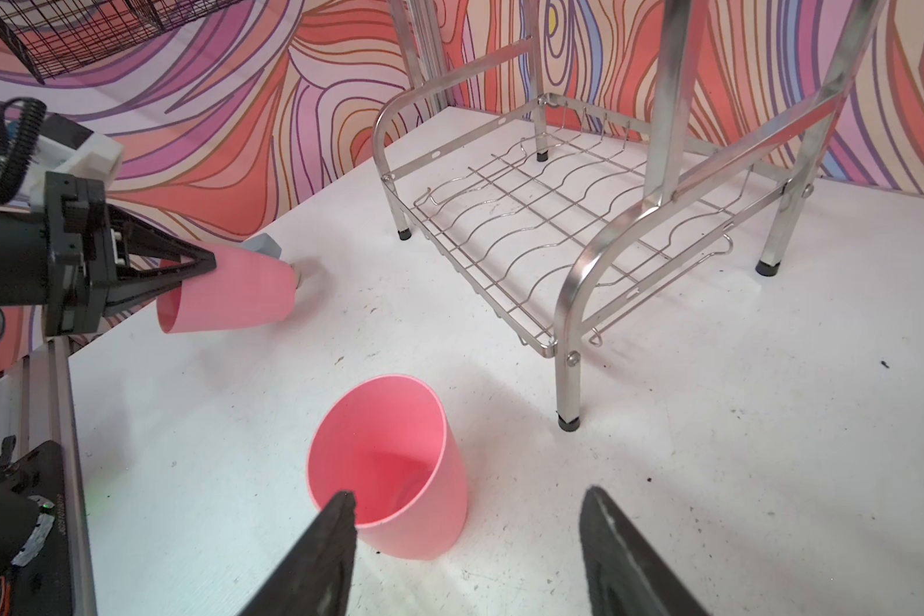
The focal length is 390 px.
From the end effector fingertips to the shiny silver dish rack near (x=582, y=262) it is 15.0 cm.
The separation between the fingertips and the pink cup near (x=237, y=296) measures 33.4 cm.
